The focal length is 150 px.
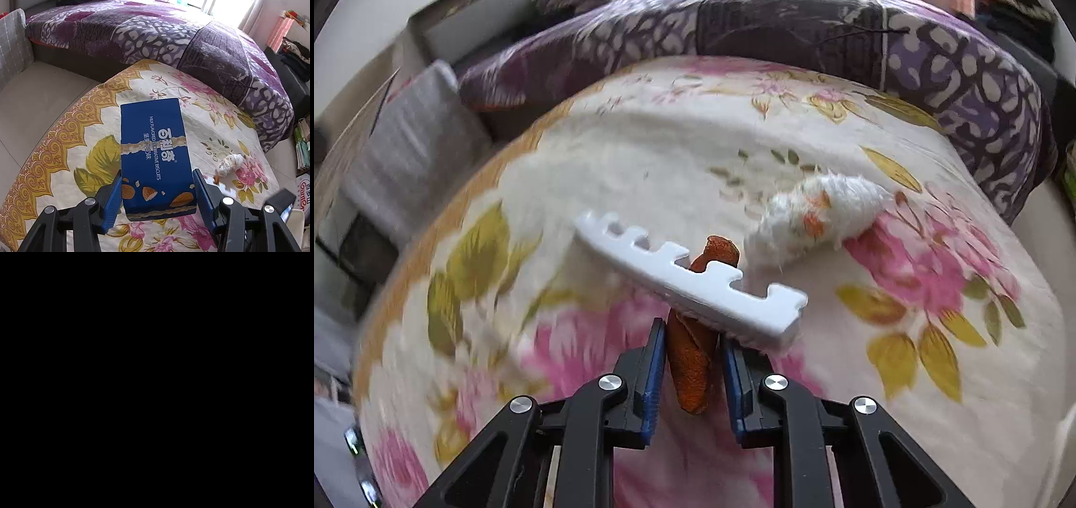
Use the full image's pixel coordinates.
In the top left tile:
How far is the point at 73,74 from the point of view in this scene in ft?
2.494

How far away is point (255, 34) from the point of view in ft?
5.017

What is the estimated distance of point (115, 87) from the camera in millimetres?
368

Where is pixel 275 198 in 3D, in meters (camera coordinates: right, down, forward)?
(0.142, 0.082, 0.112)

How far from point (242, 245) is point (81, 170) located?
26.7 centimetres

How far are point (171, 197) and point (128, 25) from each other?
0.612 m

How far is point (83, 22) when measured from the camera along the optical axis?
494 millimetres

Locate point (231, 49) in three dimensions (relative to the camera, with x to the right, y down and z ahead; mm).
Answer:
(332, -348, 521)

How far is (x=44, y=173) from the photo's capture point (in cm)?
21.4

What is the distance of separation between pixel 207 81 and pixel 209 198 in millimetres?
463

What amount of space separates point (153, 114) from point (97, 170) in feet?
0.599

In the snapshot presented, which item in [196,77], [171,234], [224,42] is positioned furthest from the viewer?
[224,42]

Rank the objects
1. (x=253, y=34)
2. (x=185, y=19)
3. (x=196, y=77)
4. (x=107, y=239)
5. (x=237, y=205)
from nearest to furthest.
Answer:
(x=237, y=205), (x=107, y=239), (x=196, y=77), (x=185, y=19), (x=253, y=34)

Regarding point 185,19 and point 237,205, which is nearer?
point 237,205

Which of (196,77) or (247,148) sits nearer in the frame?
(247,148)

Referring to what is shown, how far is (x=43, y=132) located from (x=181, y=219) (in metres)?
0.662

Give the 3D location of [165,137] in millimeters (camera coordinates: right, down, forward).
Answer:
(8, 9, 116)

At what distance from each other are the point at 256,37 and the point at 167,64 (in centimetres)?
220.4

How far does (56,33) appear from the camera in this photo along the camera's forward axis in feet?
1.773

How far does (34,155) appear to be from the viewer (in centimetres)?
22.5

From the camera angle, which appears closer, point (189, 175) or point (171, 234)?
point (189, 175)

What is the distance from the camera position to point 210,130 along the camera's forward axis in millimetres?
340

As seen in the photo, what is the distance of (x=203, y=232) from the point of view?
0.696ft
